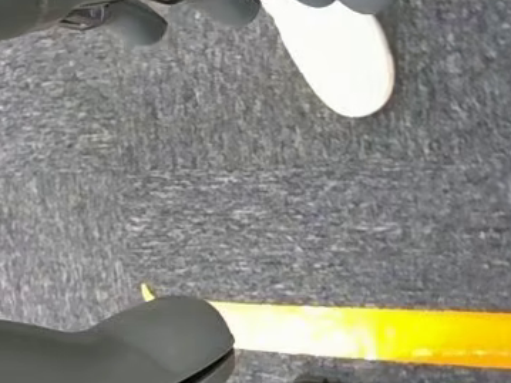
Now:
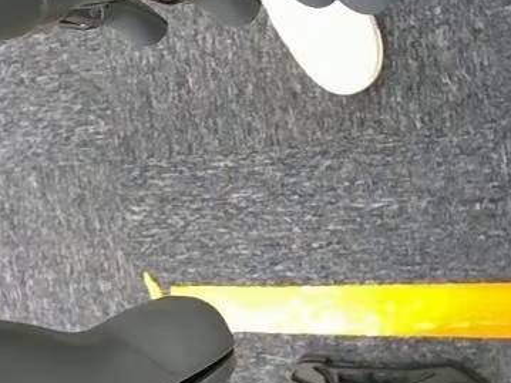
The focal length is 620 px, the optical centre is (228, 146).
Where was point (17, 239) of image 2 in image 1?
[14, 244]
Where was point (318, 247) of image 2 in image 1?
[319, 267]
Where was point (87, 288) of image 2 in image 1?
[83, 297]
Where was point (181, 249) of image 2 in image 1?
[180, 263]
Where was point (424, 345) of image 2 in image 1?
[423, 371]
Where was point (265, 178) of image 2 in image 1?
[269, 196]
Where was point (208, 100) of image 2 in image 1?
[215, 114]
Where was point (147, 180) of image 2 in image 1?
[149, 191]
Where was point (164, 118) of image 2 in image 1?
[169, 131]
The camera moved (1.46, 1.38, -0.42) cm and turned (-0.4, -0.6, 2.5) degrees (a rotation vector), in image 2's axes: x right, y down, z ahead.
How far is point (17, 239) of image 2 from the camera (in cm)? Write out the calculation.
Match in image 1: (14, 244)
Lens distortion: small
Corrected for the turn = (14, 244) rotated by (0.4, 0.6, -2.5) degrees = (26, 248)
Parallax in x = 26 − 17 = 9 px, too small to triangulate
Depth ≈ 92.6 cm
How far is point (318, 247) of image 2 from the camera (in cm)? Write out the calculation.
Match in image 1: (319, 267)
Lens distortion: small
Corrected for the turn = (319, 267) rotated by (0.4, 0.6, -2.5) degrees = (331, 258)
Parallax in x = 331 − 318 = 13 px
Pixels from centre = 331 − 228 = 103 px
Depth = (focal length × move right − pixels from centre × move ahead) / parallax = (620 × 1.46 − 103 × (-0.42)) / 13 = (905.2 − (-43.26)) / 13 = 948.46 / 13 = 73.0 cm
